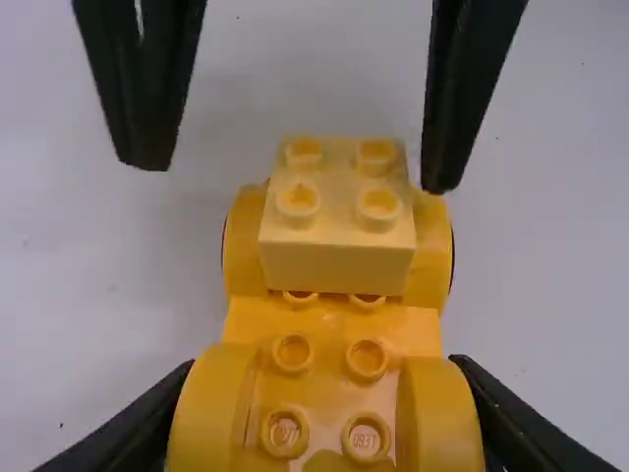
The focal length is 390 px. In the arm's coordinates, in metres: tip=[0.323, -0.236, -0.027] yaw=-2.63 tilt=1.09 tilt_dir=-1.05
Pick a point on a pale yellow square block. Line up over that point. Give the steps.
Pale yellow square block: pixel (337, 265)
Spot straight below the gripper: (324, 379)
Gap right in the picture ≈ 0.003 m
Gap up in the picture ≈ 0.016 m
Picture right, in the arm's axes = (cos(yaw), sin(yaw)) = (cos(-2.63), sin(-2.63)) = (-0.872, -0.490)
Picture up, in the arm's axes = (-sin(yaw), cos(yaw)) = (0.490, -0.872)
Move = gap right × picture right + gap up × picture up = 0.003 × (-0.872, -0.490) + 0.016 × (0.490, -0.872) = (0.005, -0.015) m
New position = tip + move = (0.323, -0.236) + (0.005, -0.015) = (0.328, -0.251) m
Length of the move = √(0.005² + (-0.015)²) = 0.016 m
Lined up to begin with (within 0.02 m)? 0.016 < 0.02, so yes
